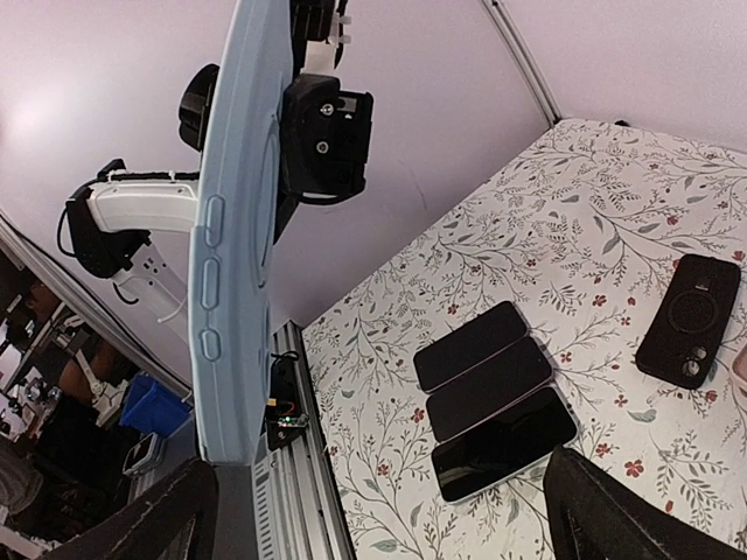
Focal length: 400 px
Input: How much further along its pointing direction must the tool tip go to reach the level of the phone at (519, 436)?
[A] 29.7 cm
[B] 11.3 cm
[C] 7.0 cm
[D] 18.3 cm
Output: D
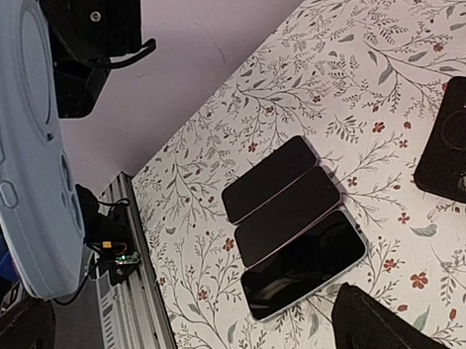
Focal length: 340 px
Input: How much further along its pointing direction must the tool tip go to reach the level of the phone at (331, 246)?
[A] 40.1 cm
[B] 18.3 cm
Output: B
